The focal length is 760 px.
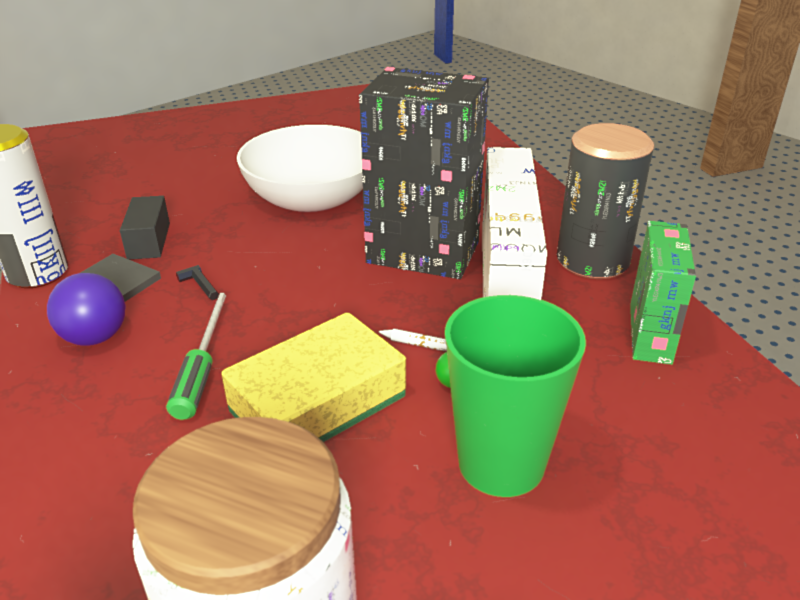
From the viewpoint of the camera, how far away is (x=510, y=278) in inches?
22.13

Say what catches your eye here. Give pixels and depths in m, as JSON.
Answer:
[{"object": "box", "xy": [145, 227], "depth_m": 0.688}, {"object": "jar", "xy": [244, 517], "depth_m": 0.282}]

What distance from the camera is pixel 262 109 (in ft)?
3.300

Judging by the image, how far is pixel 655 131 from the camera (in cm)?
274.4

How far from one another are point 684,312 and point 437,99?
24.6 centimetres

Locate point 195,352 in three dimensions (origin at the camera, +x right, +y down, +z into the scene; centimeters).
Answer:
(-15.1, 3.9, 56.1)

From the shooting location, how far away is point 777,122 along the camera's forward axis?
8.891ft

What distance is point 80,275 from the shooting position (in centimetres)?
58.1

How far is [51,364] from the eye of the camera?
1.911ft

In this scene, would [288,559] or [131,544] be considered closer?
[288,559]

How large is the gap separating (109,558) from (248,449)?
19.1 cm

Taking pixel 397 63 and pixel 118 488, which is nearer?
pixel 118 488

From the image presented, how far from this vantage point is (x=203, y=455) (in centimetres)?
30.7

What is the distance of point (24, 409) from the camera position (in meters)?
0.542

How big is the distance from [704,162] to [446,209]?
208.8cm

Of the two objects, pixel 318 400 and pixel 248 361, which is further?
pixel 248 361

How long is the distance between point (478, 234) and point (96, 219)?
385 mm

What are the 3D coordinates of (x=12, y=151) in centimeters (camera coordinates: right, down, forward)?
(-30.6, -11.7, 59.9)
